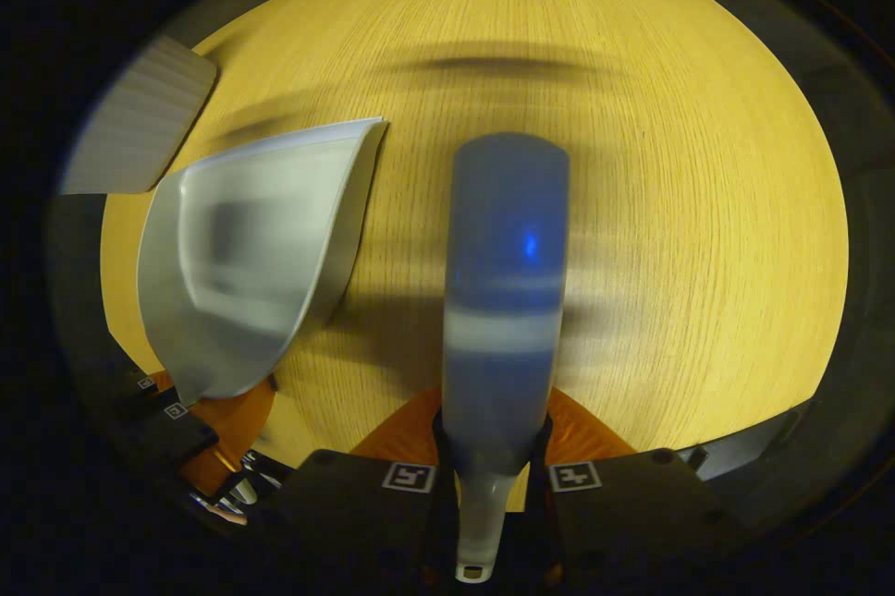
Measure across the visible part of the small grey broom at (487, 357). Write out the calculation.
True size: about 3.4 cm
Opposite edges: (442, 355), (553, 362)
Apparent size = sqrt((553 - 442)^2 + (362 - 355)^2) = 111 px
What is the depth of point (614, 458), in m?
0.067
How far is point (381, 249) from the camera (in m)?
0.133
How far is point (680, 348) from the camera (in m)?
0.127
